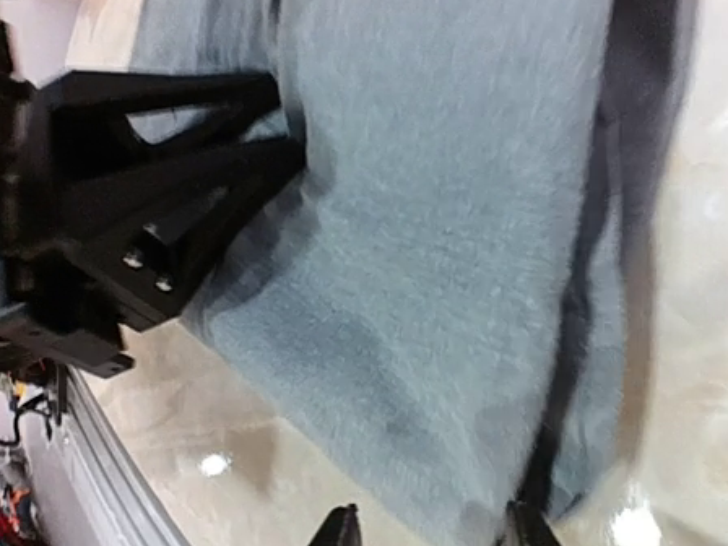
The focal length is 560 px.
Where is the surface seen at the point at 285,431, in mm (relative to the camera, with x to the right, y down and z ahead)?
(-31, 61, 209)

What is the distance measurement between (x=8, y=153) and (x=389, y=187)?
0.415 ft

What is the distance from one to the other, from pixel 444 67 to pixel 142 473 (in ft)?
1.040

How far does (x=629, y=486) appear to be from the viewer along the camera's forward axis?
0.112 meters

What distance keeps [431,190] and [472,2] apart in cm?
4.9

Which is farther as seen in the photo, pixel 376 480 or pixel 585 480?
pixel 376 480

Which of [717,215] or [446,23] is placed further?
[446,23]

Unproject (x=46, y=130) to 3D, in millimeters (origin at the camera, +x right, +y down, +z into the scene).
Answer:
(-105, -44, 157)

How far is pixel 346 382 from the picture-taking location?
0.526 feet

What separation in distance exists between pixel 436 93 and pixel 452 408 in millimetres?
79

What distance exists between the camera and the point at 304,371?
0.171 metres

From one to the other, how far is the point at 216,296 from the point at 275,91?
0.257 ft

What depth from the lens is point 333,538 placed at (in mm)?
82

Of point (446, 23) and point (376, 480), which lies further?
point (376, 480)

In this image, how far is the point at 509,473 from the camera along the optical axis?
12.1 centimetres

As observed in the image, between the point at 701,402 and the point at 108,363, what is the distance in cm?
18.1

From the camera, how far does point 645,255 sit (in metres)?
0.113

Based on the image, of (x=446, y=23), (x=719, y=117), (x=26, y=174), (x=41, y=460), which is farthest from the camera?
(x=41, y=460)

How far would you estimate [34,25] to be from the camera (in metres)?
0.603

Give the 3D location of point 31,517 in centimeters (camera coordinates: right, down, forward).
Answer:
(-50.8, 36.8, 68.4)

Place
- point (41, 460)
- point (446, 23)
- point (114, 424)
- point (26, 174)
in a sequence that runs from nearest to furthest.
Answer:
point (446, 23) < point (26, 174) < point (114, 424) < point (41, 460)

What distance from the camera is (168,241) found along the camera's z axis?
0.607 ft

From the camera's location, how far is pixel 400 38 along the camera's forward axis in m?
0.139
